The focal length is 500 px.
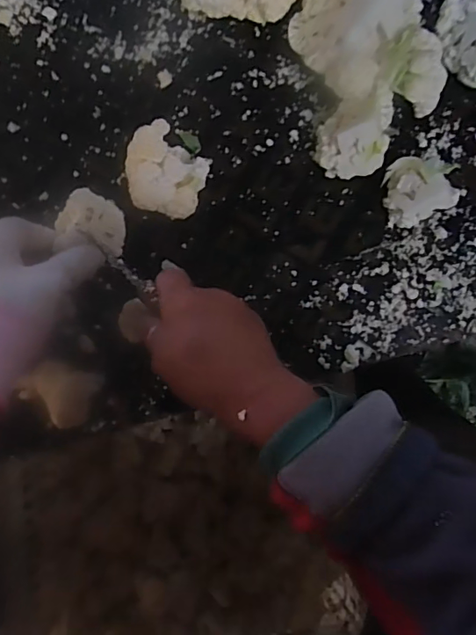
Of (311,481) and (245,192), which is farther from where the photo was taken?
(245,192)

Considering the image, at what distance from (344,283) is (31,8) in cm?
35.4

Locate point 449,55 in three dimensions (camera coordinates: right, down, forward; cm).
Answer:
(18.6, -23.0, 43.9)

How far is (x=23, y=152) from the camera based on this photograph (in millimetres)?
411

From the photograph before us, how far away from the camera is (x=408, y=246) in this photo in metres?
0.44

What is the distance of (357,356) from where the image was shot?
421 mm

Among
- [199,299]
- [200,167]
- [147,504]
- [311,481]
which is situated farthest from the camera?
[147,504]

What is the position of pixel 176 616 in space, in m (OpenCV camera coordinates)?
(-0.063, 0.309, 0.517)

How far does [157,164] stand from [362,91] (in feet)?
0.59

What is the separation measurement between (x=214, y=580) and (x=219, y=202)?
39.4 centimetres

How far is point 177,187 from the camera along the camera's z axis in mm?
382

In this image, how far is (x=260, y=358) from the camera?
1.017 ft

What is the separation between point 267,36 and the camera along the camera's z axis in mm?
440

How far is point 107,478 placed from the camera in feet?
1.76

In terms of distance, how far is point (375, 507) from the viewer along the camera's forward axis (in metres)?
0.28

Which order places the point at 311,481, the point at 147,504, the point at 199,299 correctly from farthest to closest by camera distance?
the point at 147,504 > the point at 199,299 > the point at 311,481

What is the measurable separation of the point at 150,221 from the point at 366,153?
0.18m

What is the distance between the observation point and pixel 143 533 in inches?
20.83

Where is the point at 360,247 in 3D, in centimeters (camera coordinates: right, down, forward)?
(10.7, -6.1, 43.4)

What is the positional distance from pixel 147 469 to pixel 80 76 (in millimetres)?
388

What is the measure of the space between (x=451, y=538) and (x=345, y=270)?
23.3cm

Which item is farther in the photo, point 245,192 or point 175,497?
point 175,497

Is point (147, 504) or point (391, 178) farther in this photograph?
point (147, 504)
